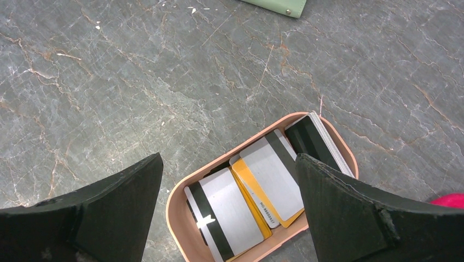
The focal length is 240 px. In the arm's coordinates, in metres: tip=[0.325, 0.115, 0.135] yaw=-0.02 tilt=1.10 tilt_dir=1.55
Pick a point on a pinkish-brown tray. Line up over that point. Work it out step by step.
Pinkish-brown tray: at (195, 251)
Spot straight below the gripper: (227, 168)
Offset right in the picture: about -0.031 m
Offset up in the picture: about -0.082 m
Picture right, in the arm's axes = (cos(yaw), sin(yaw)) = (cos(-0.02), sin(-0.02)) = (1.000, -0.020)
Picture up, in the arm's axes = (-sin(yaw), cos(yaw)) = (0.020, 1.000)
Move = offset right * picture right + offset up * picture up = -0.031 * (1.000, -0.020) + (-0.082) * (0.020, 1.000) = (-0.033, -0.081) m
Goal = tip + move = (0.325, 0.115) + (-0.033, -0.081) = (0.292, 0.034) m
Length of the move = sqrt((-0.033)^2 + (-0.081)^2) = 0.087 m
Already lined up (within 0.02 m)? 0.087 >= 0.02, so no
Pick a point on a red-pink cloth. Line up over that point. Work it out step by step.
Red-pink cloth: at (451, 200)
Spot straight below the gripper: (227, 168)
Offset right in the picture: about 0.240 m
Offset up in the picture: about -0.033 m
Picture right, in the arm's axes = (cos(yaw), sin(yaw)) = (cos(-0.02), sin(-0.02)) = (1.000, -0.020)
Picture up, in the arm's axes = (-sin(yaw), cos(yaw)) = (0.020, 1.000)
Move = offset right * picture right + offset up * picture up = 0.240 * (1.000, -0.020) + (-0.033) * (0.020, 1.000) = (0.239, -0.038) m
Goal = tip + move = (0.325, 0.115) + (0.239, -0.038) = (0.564, 0.077) m
Length of the move = sqrt(0.239^2 + (-0.038)^2) = 0.242 m
Already lined up (within 0.02 m)? 0.242 >= 0.02, so no
